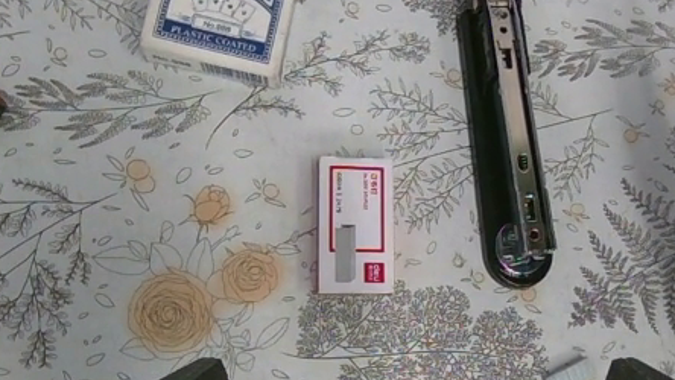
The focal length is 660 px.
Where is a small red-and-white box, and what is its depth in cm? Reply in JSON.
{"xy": [358, 233], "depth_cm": 32.0}
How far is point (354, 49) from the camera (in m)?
0.346
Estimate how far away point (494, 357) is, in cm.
34.4
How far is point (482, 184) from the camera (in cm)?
34.7
